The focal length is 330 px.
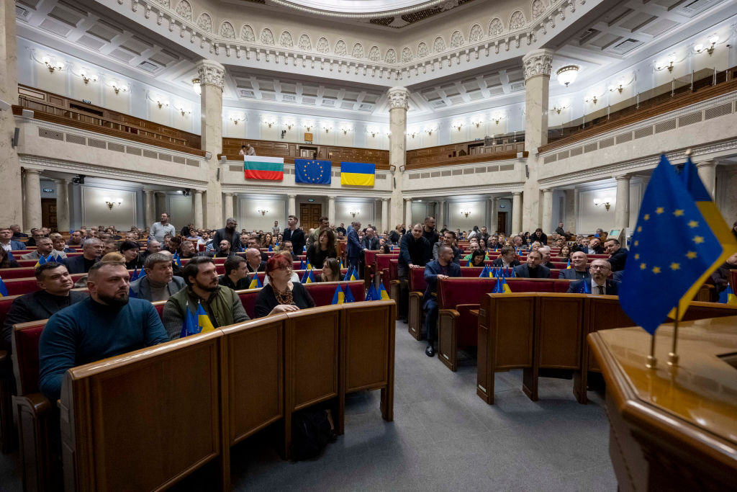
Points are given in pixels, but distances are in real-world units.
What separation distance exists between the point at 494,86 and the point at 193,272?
20.0 meters

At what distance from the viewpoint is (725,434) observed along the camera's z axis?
2.34 feet

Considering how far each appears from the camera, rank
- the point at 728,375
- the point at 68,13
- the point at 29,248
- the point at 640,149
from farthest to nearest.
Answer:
the point at 68,13, the point at 640,149, the point at 29,248, the point at 728,375

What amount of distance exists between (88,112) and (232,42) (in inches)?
279

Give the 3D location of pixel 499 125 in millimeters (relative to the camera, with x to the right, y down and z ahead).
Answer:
(8045, -7402, 20469)

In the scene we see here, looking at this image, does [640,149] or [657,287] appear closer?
[657,287]

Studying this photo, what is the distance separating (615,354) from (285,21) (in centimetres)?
2021

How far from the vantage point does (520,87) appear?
18422 millimetres

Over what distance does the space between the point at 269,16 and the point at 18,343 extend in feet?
62.4

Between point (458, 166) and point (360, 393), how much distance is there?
15091 mm

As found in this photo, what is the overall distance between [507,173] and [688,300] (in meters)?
15.6

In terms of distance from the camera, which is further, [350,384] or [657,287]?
[350,384]

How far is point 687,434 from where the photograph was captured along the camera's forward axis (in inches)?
29.1

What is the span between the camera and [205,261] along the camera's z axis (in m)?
2.48

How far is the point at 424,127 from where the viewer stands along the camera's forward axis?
23.0 meters

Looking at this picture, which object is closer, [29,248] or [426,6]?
[29,248]

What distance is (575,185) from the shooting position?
13461mm

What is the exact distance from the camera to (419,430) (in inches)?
104

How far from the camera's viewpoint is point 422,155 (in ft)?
63.8

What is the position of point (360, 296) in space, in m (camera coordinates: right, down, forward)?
(-0.10, 0.64, 4.22)

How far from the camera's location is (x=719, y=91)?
7.96m

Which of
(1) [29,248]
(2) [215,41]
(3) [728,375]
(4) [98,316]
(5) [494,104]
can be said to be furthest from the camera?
(5) [494,104]

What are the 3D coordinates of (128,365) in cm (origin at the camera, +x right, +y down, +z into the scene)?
(-105, 52, 145)
